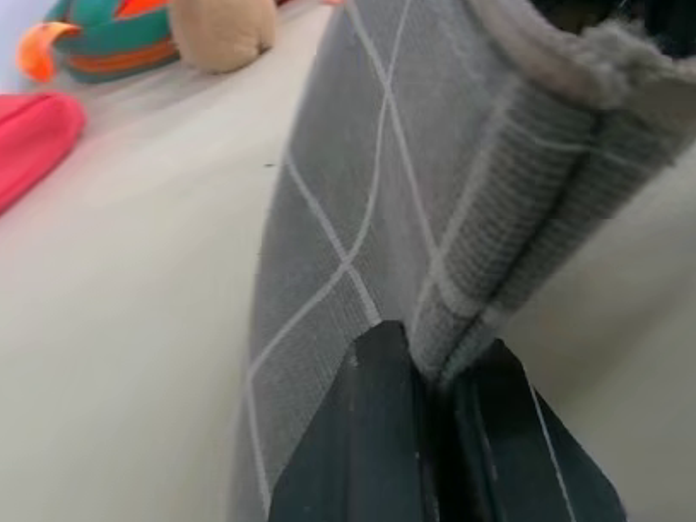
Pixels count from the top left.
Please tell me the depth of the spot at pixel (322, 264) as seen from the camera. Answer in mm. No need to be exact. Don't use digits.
one hundred thirty-three millimetres
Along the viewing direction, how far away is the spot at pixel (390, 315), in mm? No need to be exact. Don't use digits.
one hundred two millimetres
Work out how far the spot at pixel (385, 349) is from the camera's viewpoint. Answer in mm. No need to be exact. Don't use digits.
seventy-four millimetres
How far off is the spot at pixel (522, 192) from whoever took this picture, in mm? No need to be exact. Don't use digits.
sixty-two millimetres
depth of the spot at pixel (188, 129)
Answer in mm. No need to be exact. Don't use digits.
four hundred thirty-eight millimetres
